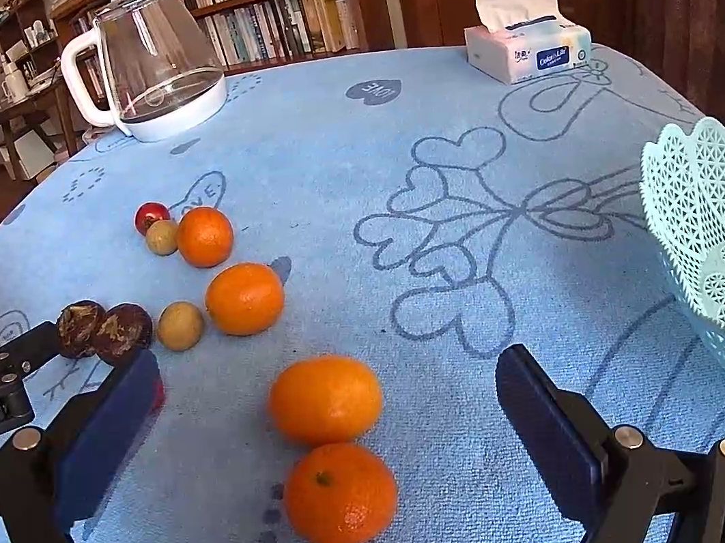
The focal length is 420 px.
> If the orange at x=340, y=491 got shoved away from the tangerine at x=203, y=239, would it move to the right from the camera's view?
yes
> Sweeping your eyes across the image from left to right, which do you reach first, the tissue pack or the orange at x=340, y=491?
the orange
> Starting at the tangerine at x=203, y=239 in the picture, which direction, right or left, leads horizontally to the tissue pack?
right
